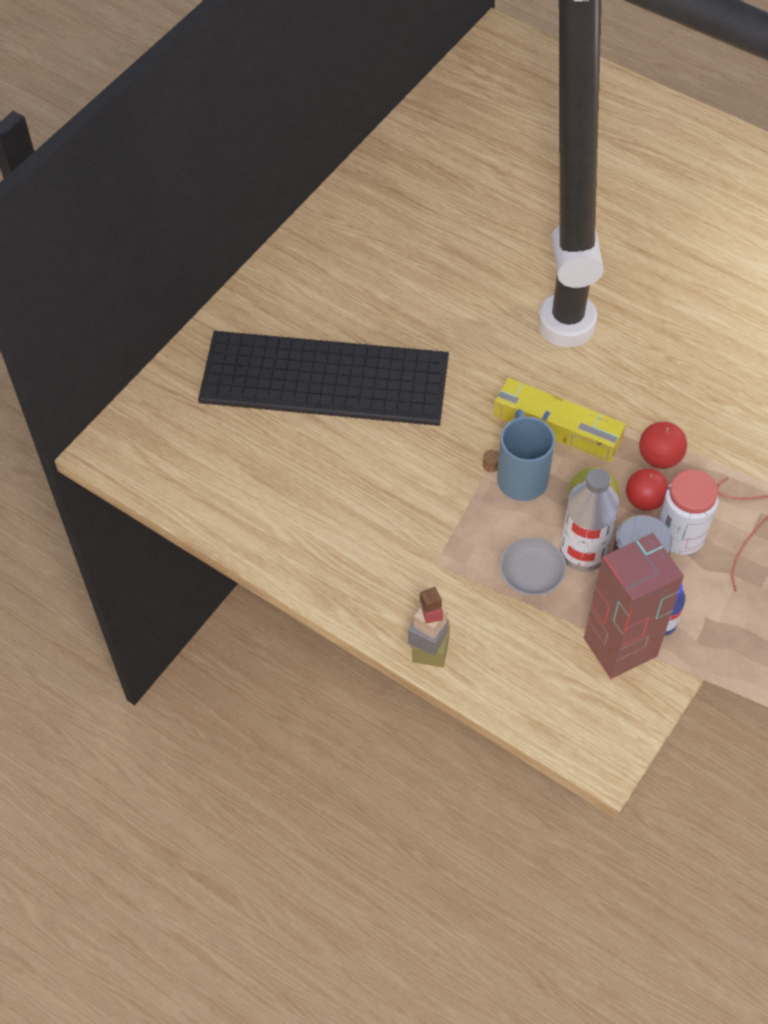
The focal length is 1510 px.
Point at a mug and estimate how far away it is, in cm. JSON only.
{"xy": [529, 446], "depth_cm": 214.1}
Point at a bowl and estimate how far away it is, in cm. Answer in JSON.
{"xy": [533, 566], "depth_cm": 207.3}
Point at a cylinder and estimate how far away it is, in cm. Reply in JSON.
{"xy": [490, 461], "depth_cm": 214.2}
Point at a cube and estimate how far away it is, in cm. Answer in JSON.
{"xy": [430, 599], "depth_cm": 187.5}
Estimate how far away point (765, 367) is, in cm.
225.6
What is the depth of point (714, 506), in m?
2.006
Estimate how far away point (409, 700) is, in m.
2.877
